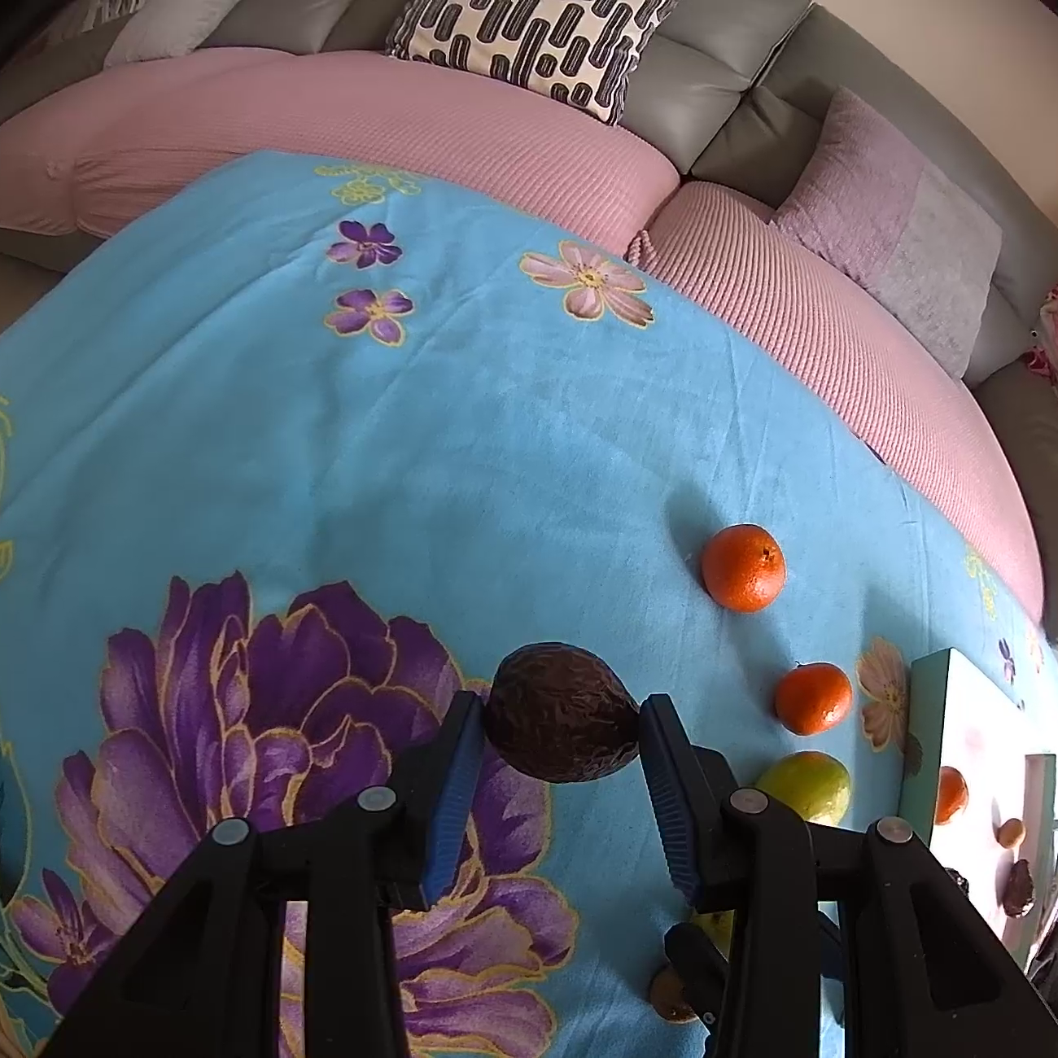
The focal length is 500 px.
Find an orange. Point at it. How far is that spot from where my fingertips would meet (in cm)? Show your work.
Where the fingertips would meet: pixel (555, 704), depth ~ 13.1 cm
Orange: pixel (744, 570), depth ~ 19.8 cm
Forward = object depth - fingertip depth = 19.8 - 13.1 = 6.7 cm
Right of the fingertips ~ 7.8 cm
Down from the fingertips ~ -3.6 cm
Total distance = sqrt(forward**2 + right**2 + down**2) = sqrt(6.7**2 + 7.8**2 + (-3.6)**2) = 10.9 cm
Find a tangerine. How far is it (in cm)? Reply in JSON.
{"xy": [952, 791], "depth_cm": 19.3}
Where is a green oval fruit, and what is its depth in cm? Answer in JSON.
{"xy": [807, 780], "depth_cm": 16.1}
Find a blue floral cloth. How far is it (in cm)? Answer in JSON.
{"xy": [342, 435], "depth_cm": 17.2}
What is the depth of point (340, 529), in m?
0.159
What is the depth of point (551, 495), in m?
0.199
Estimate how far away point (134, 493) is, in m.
0.128
